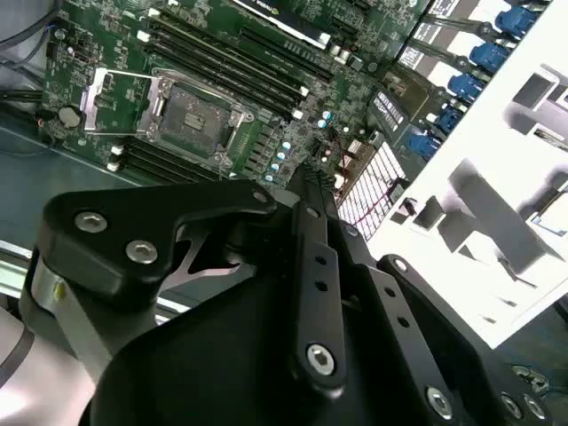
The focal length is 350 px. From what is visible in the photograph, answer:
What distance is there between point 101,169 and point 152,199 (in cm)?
32.8

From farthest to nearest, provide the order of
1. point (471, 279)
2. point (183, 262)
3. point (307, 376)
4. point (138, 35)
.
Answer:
1. point (471, 279)
2. point (138, 35)
3. point (183, 262)
4. point (307, 376)

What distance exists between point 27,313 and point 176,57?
288mm

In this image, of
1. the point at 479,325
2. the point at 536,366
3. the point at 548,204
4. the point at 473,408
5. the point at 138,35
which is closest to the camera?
the point at 473,408

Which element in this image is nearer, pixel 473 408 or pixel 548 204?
pixel 473 408

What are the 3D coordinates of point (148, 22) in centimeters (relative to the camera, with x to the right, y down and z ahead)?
(-11.1, -15.7, 28.9)

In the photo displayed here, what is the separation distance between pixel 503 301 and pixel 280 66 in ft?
1.45

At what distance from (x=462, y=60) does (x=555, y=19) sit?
5.3 centimetres

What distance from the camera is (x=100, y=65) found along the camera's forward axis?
323 mm

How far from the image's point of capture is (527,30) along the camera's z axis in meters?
0.17

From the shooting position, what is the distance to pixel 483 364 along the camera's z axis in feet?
0.27

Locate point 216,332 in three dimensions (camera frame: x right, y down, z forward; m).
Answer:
(-0.013, 0.023, 0.068)

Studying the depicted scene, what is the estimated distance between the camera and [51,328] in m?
0.08

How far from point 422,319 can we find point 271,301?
0.05 m

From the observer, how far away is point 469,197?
38.0cm

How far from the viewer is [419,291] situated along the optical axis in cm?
10.6

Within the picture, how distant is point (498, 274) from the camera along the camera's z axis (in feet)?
1.53

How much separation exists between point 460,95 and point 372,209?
9.5 centimetres

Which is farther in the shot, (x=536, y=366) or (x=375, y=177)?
(x=536, y=366)

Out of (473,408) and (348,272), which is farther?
(348,272)

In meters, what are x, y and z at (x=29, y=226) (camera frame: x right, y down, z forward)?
(-0.201, 0.012, 0.277)

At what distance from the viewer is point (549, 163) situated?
373 mm

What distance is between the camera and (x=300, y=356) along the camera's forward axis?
0.201 feet
